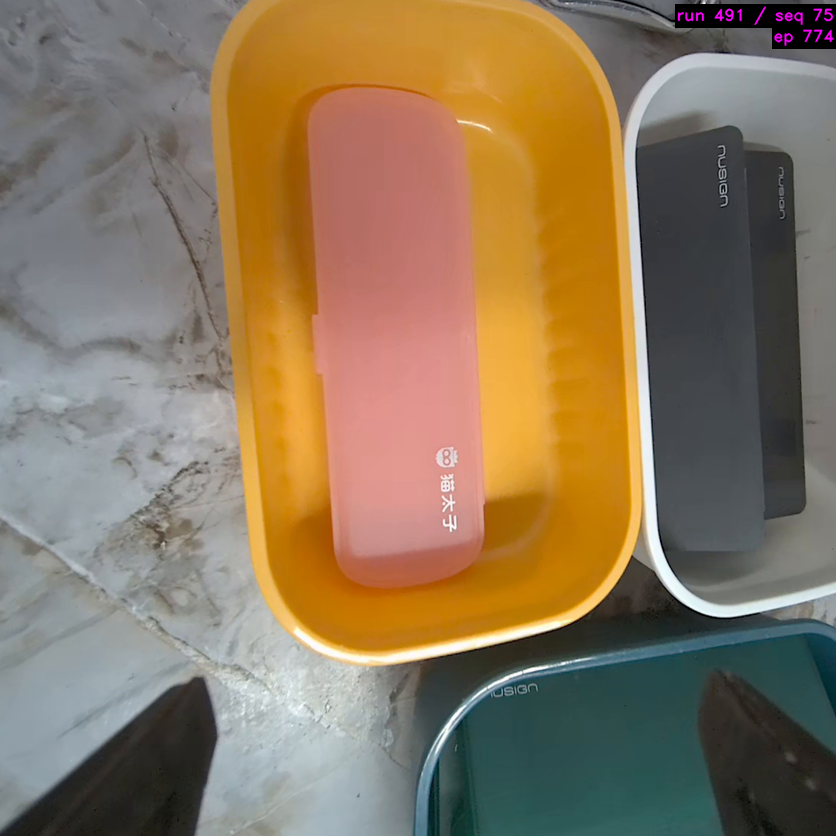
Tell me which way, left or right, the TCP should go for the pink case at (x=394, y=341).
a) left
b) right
a
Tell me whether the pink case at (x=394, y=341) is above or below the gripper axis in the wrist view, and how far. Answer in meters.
up 0.012m
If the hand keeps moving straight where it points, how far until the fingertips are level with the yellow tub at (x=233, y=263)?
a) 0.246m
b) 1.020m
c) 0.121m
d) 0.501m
c
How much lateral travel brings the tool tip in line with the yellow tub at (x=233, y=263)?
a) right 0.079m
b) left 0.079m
b
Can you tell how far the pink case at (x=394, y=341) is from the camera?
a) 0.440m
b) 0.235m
b
